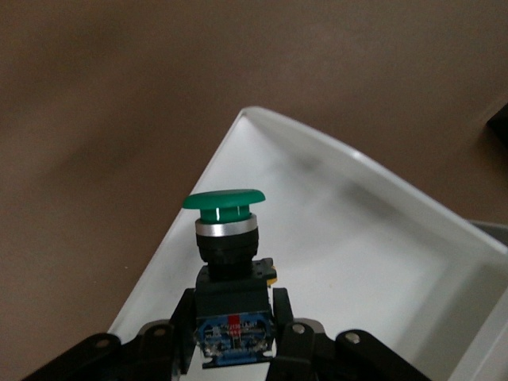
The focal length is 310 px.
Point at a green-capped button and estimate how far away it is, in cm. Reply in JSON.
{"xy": [221, 206], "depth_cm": 12.6}
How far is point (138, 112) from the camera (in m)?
0.309
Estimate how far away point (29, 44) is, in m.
0.296
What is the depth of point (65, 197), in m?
0.309
